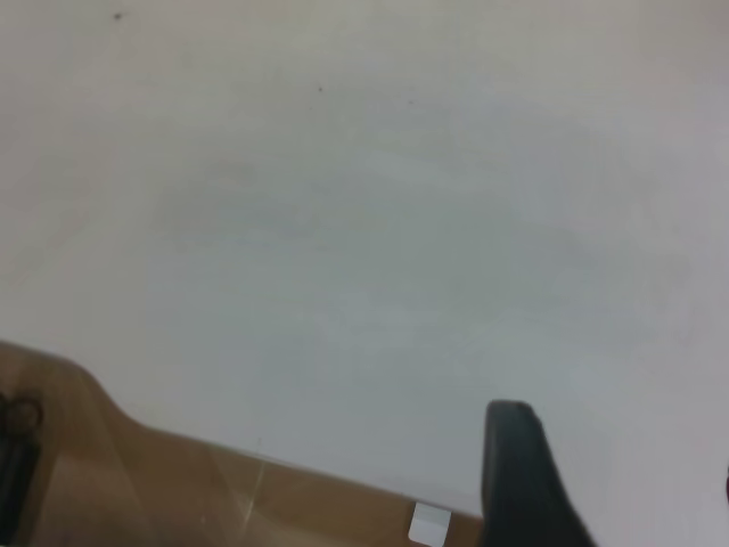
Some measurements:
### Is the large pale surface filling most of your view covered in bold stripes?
No, it's plain with a few specks.

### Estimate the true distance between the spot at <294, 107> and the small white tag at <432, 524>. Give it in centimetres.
28.6 cm

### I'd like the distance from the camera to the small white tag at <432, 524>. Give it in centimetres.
38.9 cm

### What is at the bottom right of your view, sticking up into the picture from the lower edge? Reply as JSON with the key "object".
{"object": "a blurry dark grey finger-like part, probably your gripper's"}

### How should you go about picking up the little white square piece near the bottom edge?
Close your gripper gently on its opposite edges, taking care not to knock the pale surface beside it.

